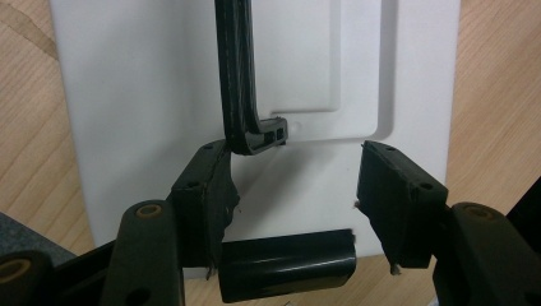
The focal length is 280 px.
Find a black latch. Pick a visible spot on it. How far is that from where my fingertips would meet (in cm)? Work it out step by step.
Where the fingertips would meet: at (294, 171), depth ≈ 11.4 cm
Black latch: at (287, 262), depth ≈ 13.6 cm
Forward = object depth - fingertip depth = 13.6 - 11.4 = 2.2 cm
Right of the fingertips ≈ -0.1 cm
Down from the fingertips ≈ 4.6 cm
Straight-line distance = √(forward² + right² + down²) = √(2.2² + (-0.1)² + 4.6²) = 5.1 cm
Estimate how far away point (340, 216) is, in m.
0.145
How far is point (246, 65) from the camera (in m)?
0.074
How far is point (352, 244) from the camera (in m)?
0.142
